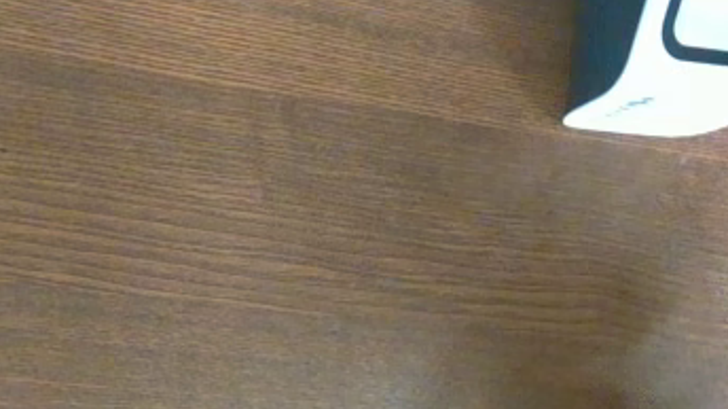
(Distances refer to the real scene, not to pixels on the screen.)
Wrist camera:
Question: How much is the distance from pixel 75,94 to pixel 411,227? Round it.
Answer: ~18 centimetres

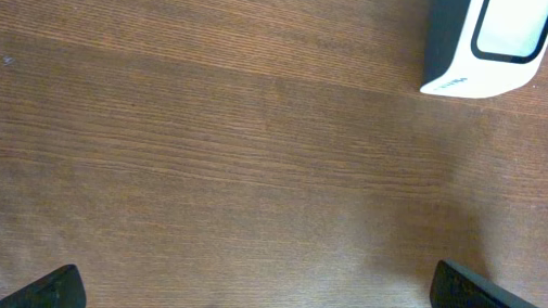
Question: How much is the distance from pixel 25,108 to pixel 386,1? Round it.
Answer: ~35 centimetres

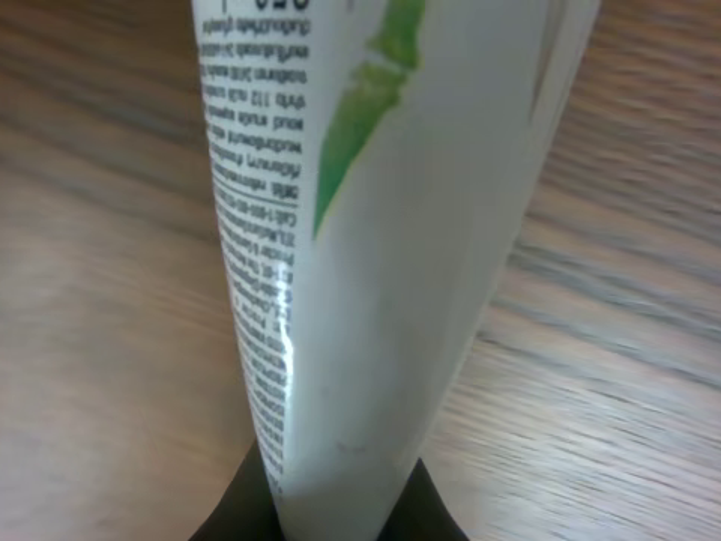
Question: How much is the distance from pixel 589,72 to pixel 718,107? Round it.
Answer: ~2 centimetres

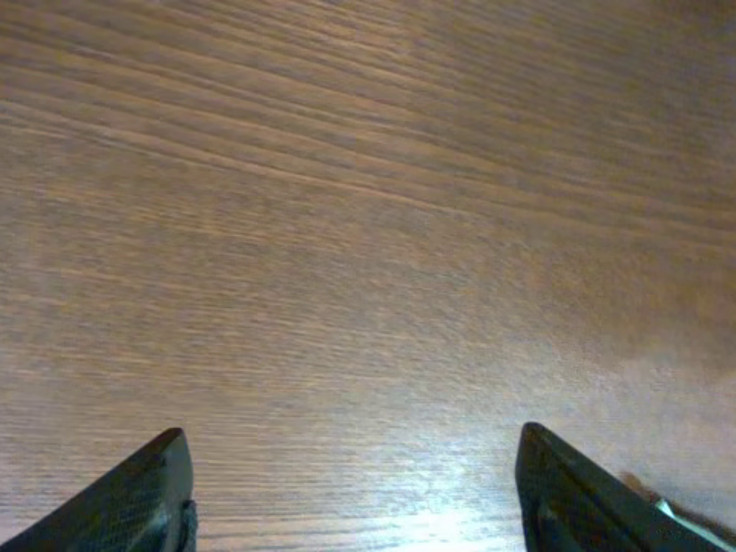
Question: How much is the distance from pixel 78,26 to pixel 175,292? Round it.
Answer: ~9 centimetres

